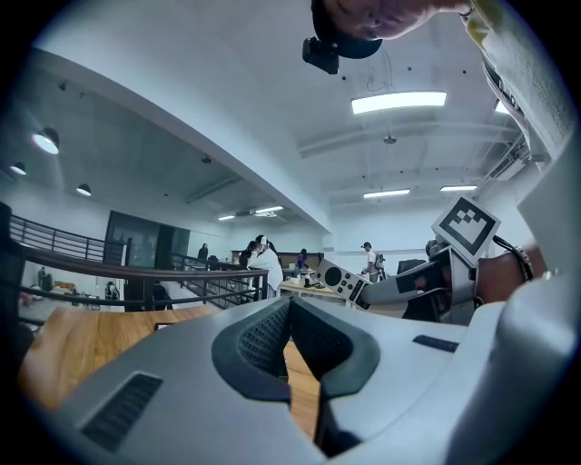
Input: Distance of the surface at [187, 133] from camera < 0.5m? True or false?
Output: False
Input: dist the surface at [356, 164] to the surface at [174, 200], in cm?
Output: ~725cm
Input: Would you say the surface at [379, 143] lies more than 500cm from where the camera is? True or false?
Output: False
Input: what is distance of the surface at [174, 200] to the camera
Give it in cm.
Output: ~503cm
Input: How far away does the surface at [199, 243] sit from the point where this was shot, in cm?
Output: ~602cm
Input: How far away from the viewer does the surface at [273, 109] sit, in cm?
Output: ~210cm
